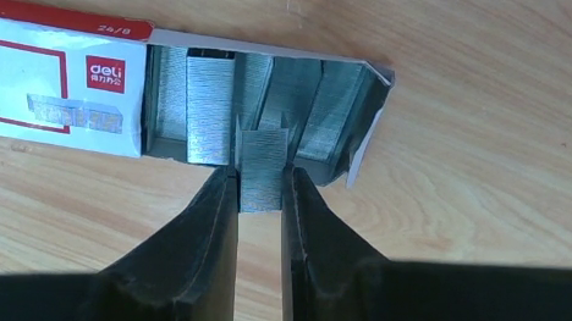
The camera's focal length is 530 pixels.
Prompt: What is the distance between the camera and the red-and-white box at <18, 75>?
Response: 13.7 centimetres.

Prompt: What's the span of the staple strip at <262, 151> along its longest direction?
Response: 2.2 centimetres.

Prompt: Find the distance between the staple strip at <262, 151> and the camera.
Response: 13.8 centimetres.

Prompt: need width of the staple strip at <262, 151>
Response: 1.2 centimetres.

